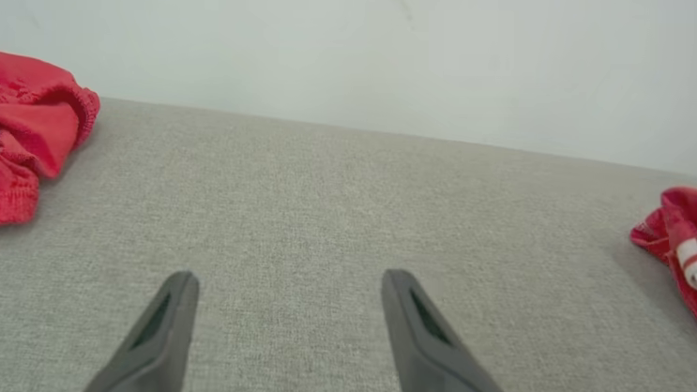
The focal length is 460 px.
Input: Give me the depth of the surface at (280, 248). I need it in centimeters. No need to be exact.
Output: Approximately 24 cm
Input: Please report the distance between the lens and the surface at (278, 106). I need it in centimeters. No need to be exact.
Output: Approximately 60 cm
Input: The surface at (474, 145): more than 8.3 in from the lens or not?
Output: Yes
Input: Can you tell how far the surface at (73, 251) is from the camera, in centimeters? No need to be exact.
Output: Approximately 21 cm
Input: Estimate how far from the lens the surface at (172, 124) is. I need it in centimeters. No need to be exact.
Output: Approximately 36 cm
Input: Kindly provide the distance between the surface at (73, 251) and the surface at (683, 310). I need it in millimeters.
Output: Approximately 320 mm
